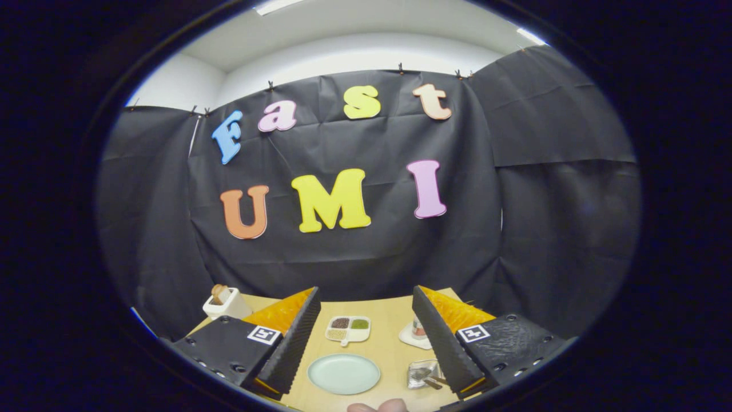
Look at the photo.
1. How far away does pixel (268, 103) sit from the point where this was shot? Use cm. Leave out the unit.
73.1
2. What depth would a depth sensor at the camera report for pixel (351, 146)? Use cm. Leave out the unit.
79.6
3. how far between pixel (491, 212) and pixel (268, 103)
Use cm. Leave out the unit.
137.1
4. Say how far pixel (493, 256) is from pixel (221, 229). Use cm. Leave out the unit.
148.4
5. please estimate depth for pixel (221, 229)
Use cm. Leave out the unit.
74.3
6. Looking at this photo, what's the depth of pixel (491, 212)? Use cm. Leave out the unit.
79.5
